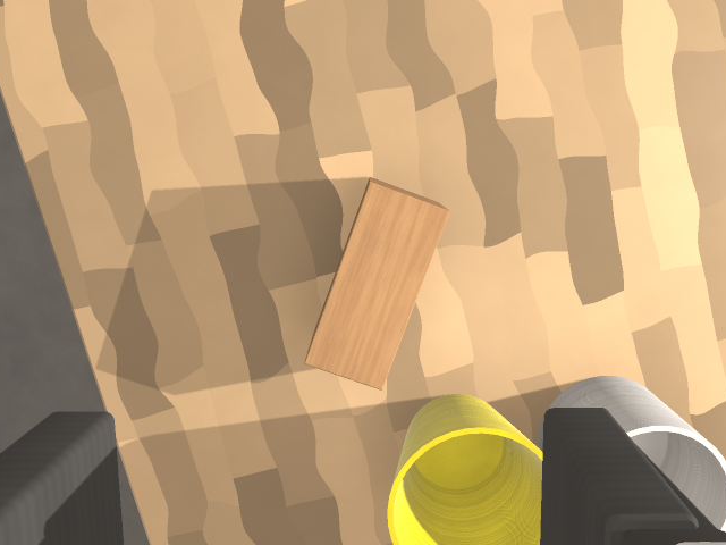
Depth reading at the spot at pixel (659, 81) in cm? Digits only.
41.2

quick q: the cup at (465, 478) farther from cam than the block at (376, 284)? Answer yes or no.
Yes

what is distance of the spot at pixel (635, 69) to the camera
Use cm. Digits only.
41.1

The spot at pixel (10, 3) is how far from the camera in cm? Digits only.
41.0

Please tell me the depth of the spot at pixel (539, 378) as seen from the camera. Use cm. Digits only.
44.2

